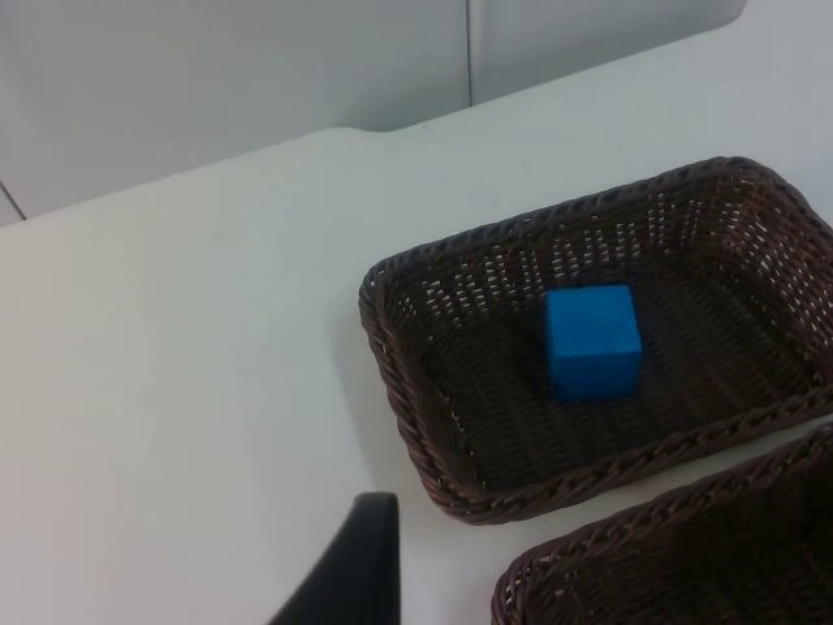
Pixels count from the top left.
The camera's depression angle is 52°.
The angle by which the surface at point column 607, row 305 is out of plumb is 88°.
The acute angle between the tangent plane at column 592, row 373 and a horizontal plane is 90°.
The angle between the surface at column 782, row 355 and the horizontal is 0°.
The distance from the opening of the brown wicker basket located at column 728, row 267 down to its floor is 55 mm.
